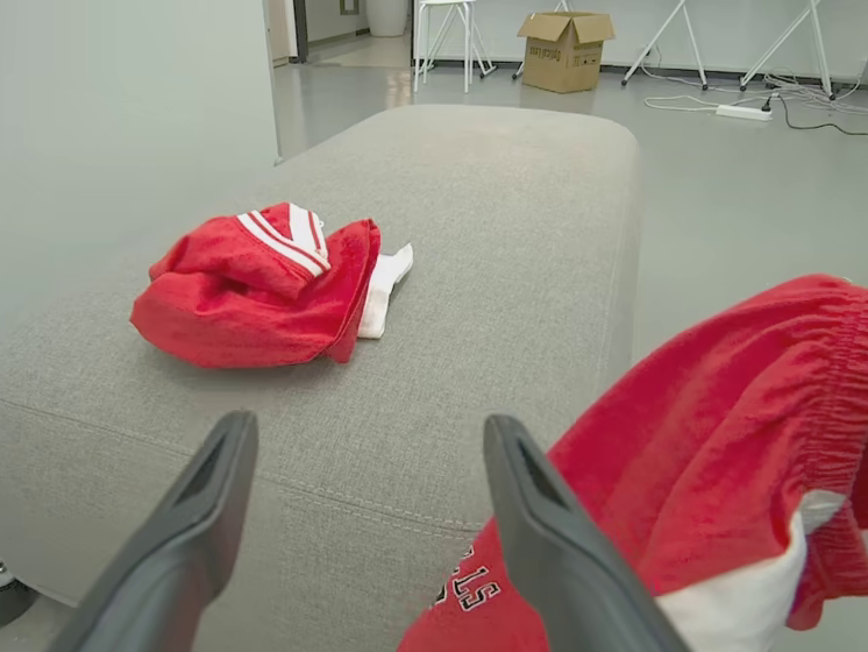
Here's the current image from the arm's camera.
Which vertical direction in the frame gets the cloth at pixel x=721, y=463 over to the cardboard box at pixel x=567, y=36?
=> up
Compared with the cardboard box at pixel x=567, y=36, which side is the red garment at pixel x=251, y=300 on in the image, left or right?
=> left
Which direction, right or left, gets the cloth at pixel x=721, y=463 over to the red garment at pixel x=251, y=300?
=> left
